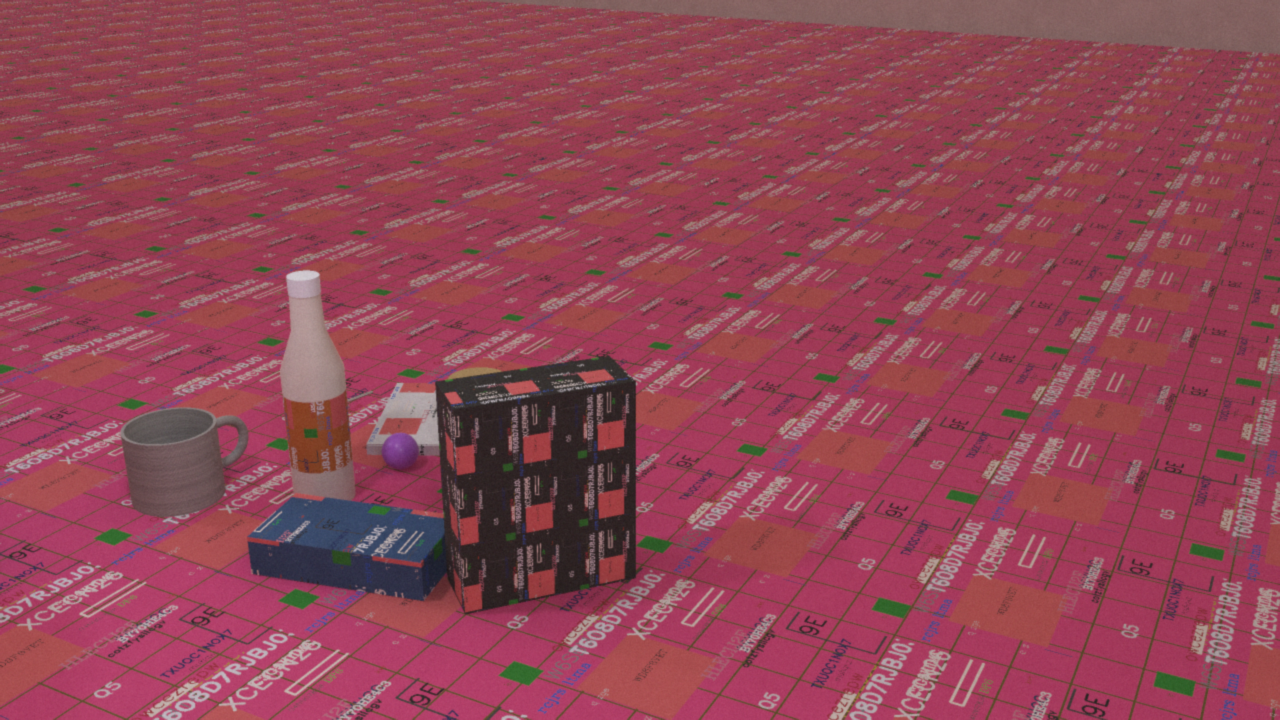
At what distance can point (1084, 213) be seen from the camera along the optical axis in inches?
89.47

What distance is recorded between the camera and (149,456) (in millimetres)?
1226

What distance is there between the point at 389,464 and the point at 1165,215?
1543mm

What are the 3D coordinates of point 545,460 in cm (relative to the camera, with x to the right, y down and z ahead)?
(-7.8, 8.3, 106.9)

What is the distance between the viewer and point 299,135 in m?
2.869

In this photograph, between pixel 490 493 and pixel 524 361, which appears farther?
pixel 524 361

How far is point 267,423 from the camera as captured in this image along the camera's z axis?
1451 millimetres

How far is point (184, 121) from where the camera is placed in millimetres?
3010

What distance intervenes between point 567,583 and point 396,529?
162 millimetres

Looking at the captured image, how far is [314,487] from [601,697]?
0.414 meters

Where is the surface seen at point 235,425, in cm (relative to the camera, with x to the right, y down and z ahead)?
(-41.1, 6.7, 131.2)

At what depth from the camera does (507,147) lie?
2758 mm

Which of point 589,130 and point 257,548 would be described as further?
point 589,130

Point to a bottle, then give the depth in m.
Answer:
(315,398), 1.220 m

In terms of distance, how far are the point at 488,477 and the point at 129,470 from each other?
41.6cm

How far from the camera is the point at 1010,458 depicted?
137.0 cm

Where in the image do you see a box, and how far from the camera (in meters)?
(538, 481), 1.073 meters

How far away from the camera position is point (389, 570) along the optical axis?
1108mm
